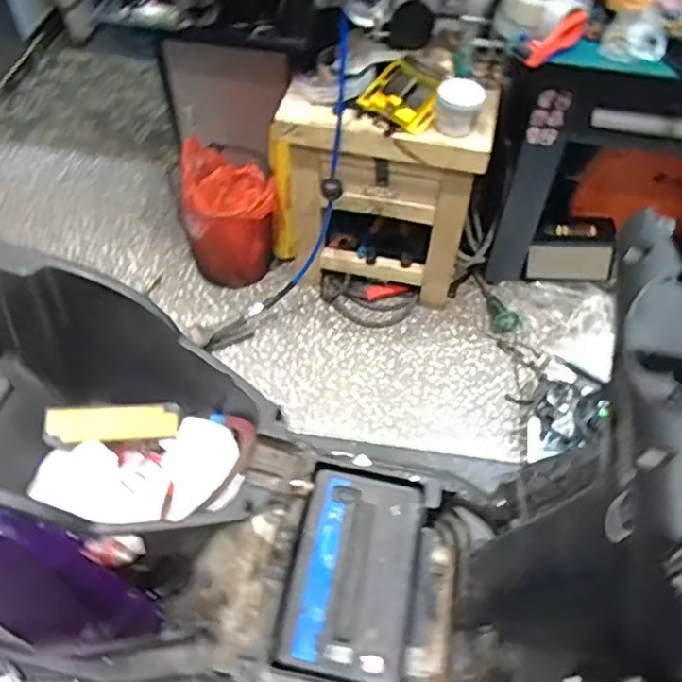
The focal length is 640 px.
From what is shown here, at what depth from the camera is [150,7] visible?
134.5cm

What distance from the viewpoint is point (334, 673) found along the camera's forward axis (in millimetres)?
858

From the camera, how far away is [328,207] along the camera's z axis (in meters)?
1.492

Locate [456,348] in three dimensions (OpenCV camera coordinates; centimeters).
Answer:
(31.1, 1.9, 172.2)

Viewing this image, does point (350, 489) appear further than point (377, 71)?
No

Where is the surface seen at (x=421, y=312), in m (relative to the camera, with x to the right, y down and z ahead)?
(0.224, -0.080, 1.771)

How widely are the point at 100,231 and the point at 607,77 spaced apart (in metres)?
1.444

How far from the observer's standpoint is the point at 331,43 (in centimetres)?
137.6

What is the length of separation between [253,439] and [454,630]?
505 millimetres

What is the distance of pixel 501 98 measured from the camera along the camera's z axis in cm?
140.1

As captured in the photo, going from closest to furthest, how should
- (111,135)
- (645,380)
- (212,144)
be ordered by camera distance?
(645,380), (212,144), (111,135)

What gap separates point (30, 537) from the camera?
2.111ft

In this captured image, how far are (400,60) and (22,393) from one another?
3.171ft

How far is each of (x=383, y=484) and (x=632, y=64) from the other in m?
0.881

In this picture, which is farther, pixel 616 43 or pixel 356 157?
pixel 356 157

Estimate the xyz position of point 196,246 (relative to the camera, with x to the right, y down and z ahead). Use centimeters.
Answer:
(-38.1, -25.1, 169.4)

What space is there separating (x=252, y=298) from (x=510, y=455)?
0.806 metres

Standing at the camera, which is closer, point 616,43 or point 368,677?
point 368,677

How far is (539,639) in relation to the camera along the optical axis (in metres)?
0.797

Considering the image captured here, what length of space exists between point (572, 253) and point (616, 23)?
2.111 ft

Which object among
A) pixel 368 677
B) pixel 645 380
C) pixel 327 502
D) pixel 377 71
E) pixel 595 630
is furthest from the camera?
pixel 377 71

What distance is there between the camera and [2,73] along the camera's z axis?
2.285 metres

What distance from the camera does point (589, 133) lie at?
1348mm
